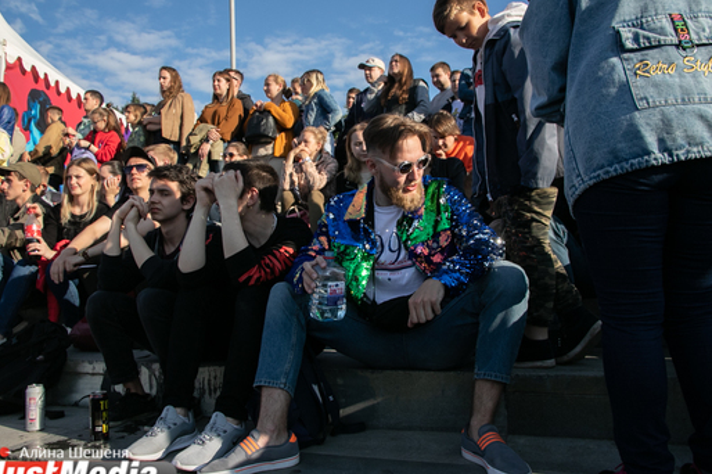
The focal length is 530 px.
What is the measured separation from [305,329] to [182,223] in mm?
1418

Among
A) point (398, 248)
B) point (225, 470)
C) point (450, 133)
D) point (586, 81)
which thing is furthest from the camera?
point (450, 133)

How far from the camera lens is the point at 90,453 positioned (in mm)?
2547

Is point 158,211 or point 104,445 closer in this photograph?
point 104,445

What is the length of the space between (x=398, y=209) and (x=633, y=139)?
4.28ft

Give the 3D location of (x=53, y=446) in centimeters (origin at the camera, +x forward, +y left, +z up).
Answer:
(272, 153, -106)

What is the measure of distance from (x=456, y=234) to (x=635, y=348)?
1041mm

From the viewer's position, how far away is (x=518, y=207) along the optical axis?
8.67ft

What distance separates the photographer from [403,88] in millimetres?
6021

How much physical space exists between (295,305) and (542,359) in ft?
3.96

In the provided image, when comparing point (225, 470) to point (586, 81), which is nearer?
point (586, 81)

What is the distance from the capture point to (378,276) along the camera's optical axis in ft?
8.57

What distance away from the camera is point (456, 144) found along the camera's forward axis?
492cm

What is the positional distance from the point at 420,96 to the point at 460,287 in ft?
13.4

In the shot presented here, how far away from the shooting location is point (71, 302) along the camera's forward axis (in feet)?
14.0

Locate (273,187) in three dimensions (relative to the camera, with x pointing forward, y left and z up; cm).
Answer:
(313, 49, 29)

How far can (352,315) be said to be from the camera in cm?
256

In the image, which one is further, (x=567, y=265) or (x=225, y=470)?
(x=567, y=265)

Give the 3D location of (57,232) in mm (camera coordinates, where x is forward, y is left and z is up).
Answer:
(4681, 2627, 44)

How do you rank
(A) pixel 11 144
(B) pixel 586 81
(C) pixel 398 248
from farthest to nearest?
(A) pixel 11 144 > (C) pixel 398 248 > (B) pixel 586 81

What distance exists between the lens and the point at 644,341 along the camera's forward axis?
160 cm

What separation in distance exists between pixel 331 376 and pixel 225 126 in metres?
4.84

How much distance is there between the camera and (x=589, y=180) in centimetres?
158
